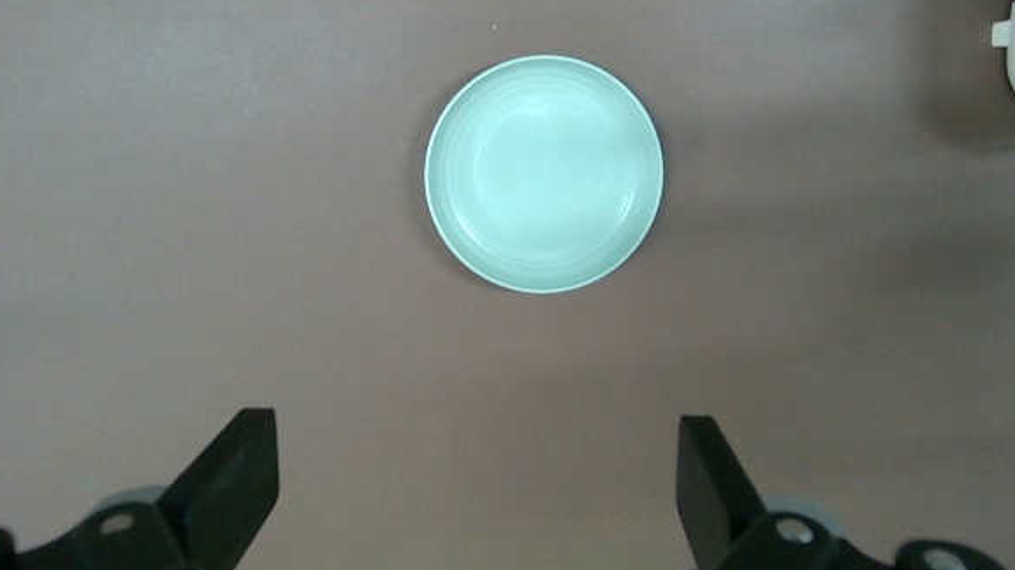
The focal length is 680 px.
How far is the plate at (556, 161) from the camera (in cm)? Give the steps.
Actual span ≈ 18.6 cm
Edges: (459, 259), (628, 89)
Span in pixels = √((628 − 459)² + (259 − 89)²) = 240 px
Depth = focal length × actual span ÷ span in pixels = 680 × 18.6 ÷ 240 = 52.7 cm
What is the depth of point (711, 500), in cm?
11.3
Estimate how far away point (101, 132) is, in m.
0.535
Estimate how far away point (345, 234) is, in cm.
55.0
